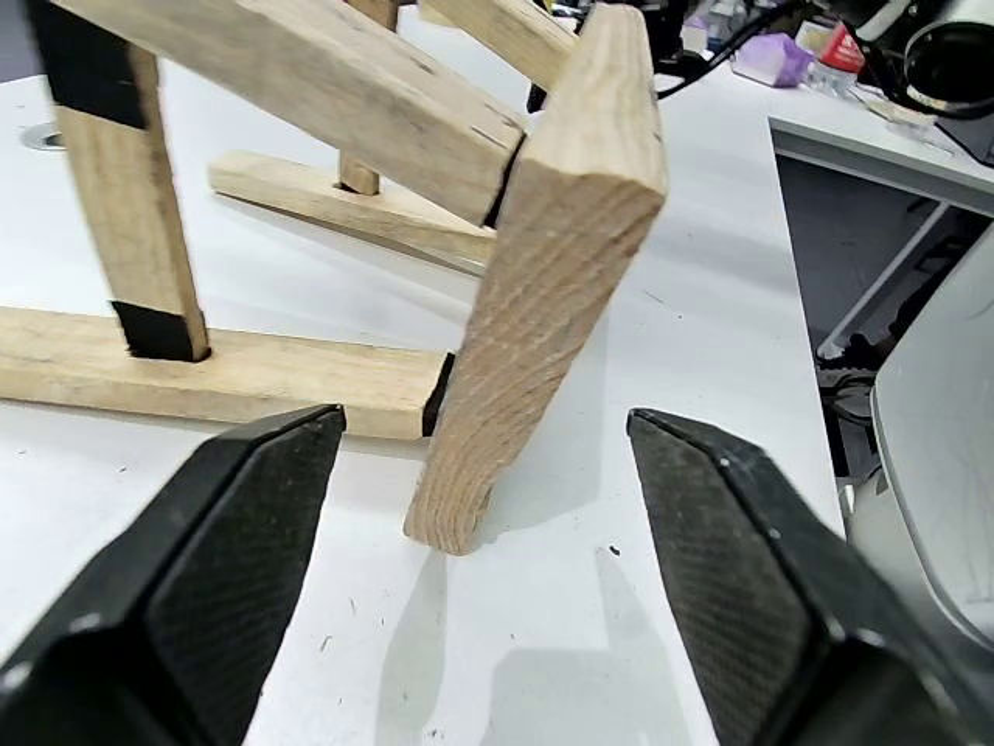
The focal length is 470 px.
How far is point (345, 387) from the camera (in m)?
0.182
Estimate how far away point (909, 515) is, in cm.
19.1
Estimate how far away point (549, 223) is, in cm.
8.1
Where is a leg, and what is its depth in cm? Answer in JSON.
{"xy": [584, 198], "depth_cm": 7.6}
